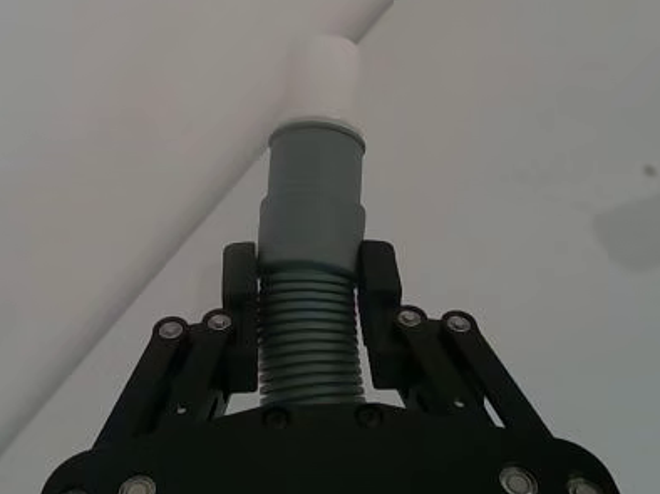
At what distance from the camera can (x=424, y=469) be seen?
10.5cm

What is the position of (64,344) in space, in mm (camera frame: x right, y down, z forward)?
(-129, 47, 317)

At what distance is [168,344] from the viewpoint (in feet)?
0.47

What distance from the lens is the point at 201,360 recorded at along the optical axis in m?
0.14

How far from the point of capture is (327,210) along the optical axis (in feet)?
0.53

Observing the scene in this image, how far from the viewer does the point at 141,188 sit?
1.036 ft

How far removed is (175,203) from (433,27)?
0.15m

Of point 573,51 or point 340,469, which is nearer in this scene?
point 340,469

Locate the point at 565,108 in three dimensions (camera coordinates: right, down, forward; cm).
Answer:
(10.1, -6.0, 28.7)

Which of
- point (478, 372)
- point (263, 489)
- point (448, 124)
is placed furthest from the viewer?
point (448, 124)

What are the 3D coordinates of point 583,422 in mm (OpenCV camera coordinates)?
(86, 60, 237)

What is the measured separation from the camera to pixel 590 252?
0.850 ft

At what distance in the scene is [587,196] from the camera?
0.27 m

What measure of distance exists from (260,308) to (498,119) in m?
0.18

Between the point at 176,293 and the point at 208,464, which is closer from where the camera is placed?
the point at 208,464

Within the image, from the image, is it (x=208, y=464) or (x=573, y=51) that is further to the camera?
(x=573, y=51)

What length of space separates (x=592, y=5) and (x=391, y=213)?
0.14 metres

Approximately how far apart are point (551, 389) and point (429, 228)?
0.08 metres

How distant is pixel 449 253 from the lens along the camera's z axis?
0.27 meters

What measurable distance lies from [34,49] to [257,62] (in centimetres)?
10.9

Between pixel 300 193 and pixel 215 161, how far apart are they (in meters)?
0.18

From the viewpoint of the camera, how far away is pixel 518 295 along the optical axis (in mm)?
256

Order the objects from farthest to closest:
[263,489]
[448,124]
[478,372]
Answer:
[448,124], [478,372], [263,489]
